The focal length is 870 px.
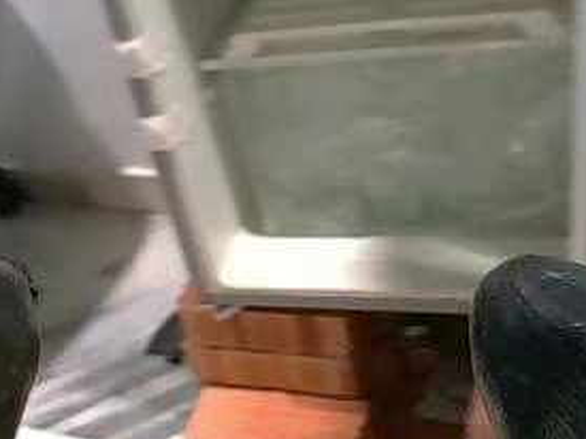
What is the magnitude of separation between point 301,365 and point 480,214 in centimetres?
26.6

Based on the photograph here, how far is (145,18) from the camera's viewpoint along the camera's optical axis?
795 millimetres

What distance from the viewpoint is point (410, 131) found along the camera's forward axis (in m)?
0.886

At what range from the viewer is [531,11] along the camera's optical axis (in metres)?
0.803

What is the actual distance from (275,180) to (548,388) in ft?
2.859

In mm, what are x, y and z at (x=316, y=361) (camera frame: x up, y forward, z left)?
(-163, 991, -25)

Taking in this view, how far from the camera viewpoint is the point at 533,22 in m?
0.796

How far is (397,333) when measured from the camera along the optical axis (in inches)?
41.83

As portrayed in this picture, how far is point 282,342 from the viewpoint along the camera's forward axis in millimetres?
989

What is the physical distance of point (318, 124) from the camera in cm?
90.1

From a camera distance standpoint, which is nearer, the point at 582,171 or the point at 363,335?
the point at 582,171

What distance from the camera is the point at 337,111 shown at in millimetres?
889

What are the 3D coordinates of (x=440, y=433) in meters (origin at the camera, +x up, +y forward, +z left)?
(-0.252, 1.024, -0.170)

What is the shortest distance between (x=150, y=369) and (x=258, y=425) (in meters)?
0.257

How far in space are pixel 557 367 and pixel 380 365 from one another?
0.967 m

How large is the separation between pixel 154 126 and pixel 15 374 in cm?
76.3

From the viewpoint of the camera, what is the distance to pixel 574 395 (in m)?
0.079

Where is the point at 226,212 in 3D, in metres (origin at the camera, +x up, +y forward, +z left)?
(0.008, 0.955, 0.075)

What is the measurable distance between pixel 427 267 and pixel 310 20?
27.9cm
